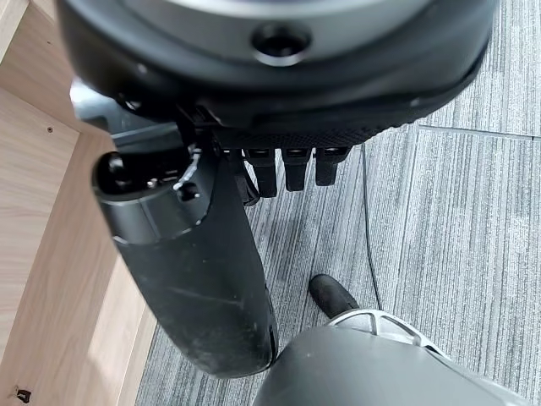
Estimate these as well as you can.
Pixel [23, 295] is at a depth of 47.3 centimetres.
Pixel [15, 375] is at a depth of 41.6 centimetres.
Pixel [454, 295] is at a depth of 55.1 centimetres.
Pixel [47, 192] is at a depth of 50.4 centimetres.
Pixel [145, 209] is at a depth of 6.0 centimetres.
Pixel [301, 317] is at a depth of 58.1 centimetres.
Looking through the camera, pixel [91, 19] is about 4.2 centimetres away.
